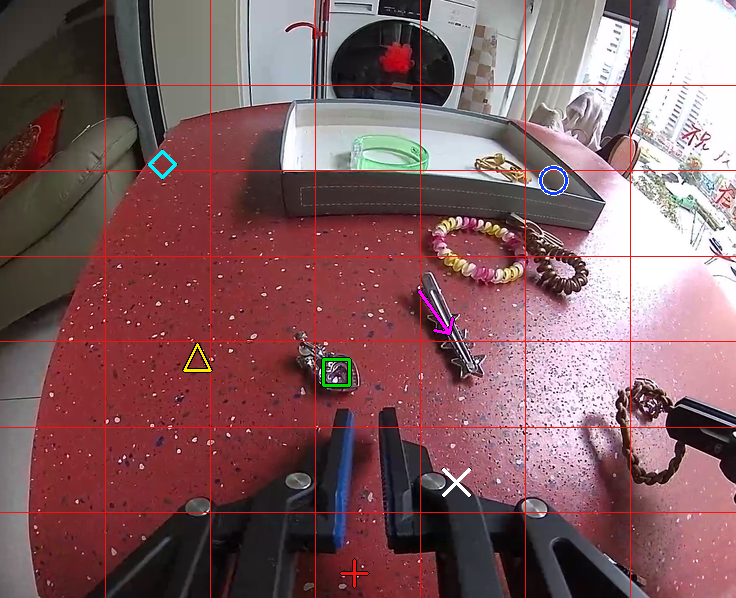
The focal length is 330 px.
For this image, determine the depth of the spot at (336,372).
About 5.7 inches.
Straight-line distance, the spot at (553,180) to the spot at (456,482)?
About 14.4 inches.
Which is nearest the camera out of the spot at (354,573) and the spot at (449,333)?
The spot at (354,573).
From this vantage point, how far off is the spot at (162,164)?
About 11.7 inches.
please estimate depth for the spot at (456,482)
About 2.8 inches.
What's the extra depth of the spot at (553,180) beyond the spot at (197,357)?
About 6.7 inches.
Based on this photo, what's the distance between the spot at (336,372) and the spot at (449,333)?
About 2.4 inches.
